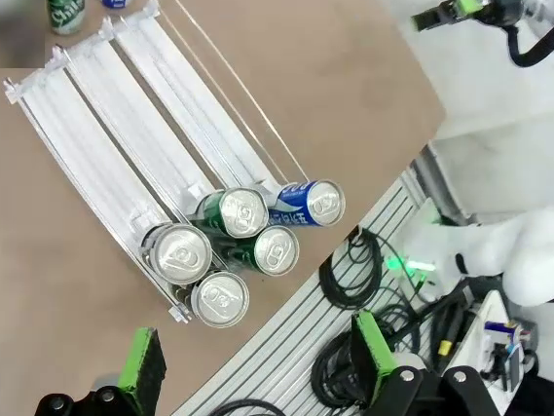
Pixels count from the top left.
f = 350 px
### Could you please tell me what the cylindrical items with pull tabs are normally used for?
Holding drinks

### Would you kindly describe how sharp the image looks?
The image looks slightly soft, with fine details such as the small print hard to make out.

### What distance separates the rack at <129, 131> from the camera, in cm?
41.4 centimetres

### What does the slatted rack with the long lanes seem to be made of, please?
It seems to be made of clear or whitish plastic.

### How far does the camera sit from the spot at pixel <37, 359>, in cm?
34.2 centimetres

